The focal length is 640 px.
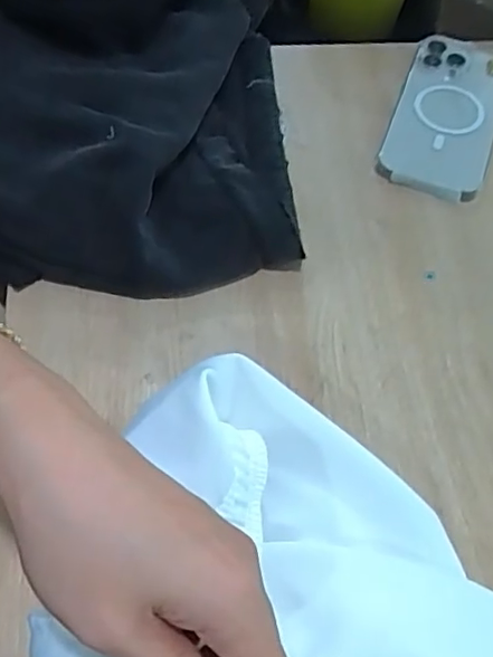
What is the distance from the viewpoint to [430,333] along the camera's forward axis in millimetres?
420

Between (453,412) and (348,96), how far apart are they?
0.937ft

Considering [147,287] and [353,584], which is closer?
[353,584]

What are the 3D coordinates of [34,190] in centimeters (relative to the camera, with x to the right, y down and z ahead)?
(-13.7, -8.8, 41.4)

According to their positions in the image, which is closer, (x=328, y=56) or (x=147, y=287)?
(x=147, y=287)

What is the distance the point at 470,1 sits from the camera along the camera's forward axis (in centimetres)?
57.5

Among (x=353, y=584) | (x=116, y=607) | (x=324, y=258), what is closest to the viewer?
(x=116, y=607)

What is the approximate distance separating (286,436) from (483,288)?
19.4 cm

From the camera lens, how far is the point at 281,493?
327 millimetres

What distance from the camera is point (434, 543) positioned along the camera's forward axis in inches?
12.29

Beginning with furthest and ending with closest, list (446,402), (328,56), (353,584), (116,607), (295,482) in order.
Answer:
(328,56)
(446,402)
(295,482)
(353,584)
(116,607)

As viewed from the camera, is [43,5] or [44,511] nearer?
[44,511]

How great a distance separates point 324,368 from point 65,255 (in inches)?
7.12

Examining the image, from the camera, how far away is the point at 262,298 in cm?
42.6

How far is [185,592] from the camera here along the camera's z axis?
0.634ft

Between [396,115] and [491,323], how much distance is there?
186 mm

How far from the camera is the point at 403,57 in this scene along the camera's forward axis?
562 mm

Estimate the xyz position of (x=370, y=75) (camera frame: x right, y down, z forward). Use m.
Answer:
(0.103, -0.211, 0.554)

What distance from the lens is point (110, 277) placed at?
414 millimetres

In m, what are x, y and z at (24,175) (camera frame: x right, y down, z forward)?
(-0.144, -0.098, 0.416)

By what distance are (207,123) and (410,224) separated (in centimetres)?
16.3

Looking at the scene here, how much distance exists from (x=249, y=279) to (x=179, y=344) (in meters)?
0.067

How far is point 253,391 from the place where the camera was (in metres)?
0.334
